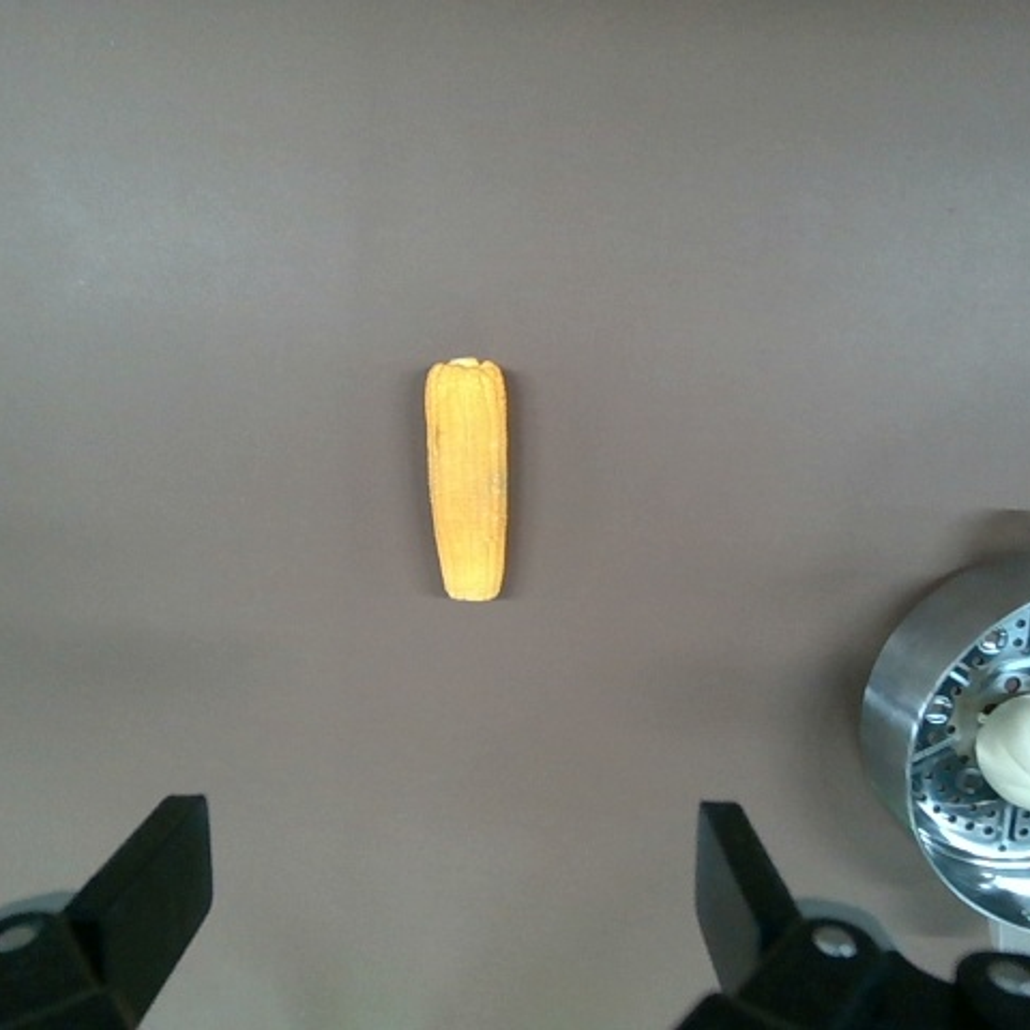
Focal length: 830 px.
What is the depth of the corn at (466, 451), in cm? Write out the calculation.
Actual size ~ 15.5 cm
Edges: (464, 359), (470, 599)
Apparent size = sqrt((470 - 464)**2 + (599 - 359)**2) = 240 px
Depth = focal length * actual size / apparent size = 830 * 15.5 / 240 = 53.6 cm
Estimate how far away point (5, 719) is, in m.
0.603
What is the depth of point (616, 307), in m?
0.534
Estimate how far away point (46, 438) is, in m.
0.560
